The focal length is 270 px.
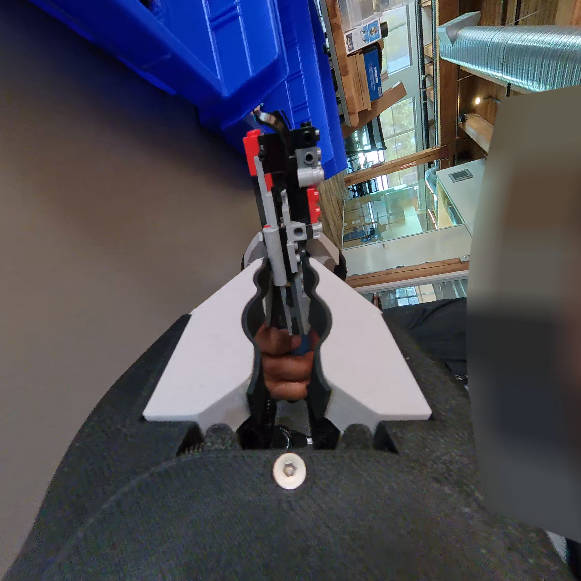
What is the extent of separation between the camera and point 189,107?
263mm

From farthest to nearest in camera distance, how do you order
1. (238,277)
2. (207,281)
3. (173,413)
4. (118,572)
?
(207,281)
(238,277)
(173,413)
(118,572)

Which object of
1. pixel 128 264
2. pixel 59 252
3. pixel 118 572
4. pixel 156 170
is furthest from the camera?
pixel 156 170

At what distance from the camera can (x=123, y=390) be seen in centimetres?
6.9

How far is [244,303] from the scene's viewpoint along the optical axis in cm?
9.9

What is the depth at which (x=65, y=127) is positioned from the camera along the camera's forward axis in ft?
0.493

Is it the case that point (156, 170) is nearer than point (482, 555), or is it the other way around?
point (482, 555)

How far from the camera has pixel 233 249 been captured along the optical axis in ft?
0.978

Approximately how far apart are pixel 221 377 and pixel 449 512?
0.055 m

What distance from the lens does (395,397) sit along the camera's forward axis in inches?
2.67

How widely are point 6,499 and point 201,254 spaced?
0.185 metres

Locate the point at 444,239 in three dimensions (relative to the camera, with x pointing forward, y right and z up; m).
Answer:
(4.998, 2.863, 0.939)

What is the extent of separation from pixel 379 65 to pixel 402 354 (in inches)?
66.80

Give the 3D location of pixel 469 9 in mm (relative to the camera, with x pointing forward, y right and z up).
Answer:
(4971, 3305, 5191)

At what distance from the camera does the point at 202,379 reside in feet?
0.236

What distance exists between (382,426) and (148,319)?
16.9 cm

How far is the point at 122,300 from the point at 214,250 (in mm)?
113

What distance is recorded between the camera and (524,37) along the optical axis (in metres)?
2.652

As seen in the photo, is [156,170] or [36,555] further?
[156,170]

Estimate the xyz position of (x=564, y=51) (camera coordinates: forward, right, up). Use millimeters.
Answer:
(2140, 2173, 1892)

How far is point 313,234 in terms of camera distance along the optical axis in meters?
0.134

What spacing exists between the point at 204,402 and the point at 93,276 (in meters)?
0.130
